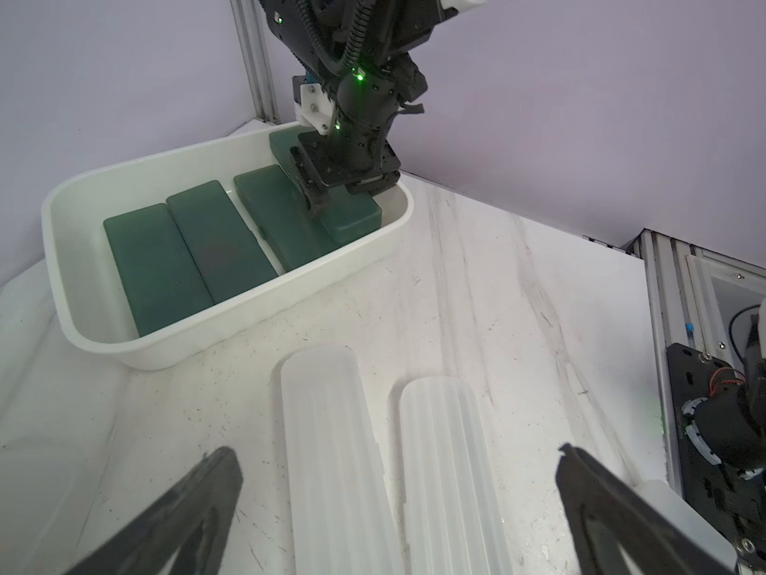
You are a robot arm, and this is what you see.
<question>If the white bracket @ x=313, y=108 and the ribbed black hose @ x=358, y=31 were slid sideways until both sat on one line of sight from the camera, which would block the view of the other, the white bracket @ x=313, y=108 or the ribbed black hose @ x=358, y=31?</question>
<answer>The ribbed black hose</answer>
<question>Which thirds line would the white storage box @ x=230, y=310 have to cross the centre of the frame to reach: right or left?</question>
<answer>Right</answer>
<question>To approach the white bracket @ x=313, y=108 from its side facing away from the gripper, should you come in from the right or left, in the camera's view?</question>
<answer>Left</answer>
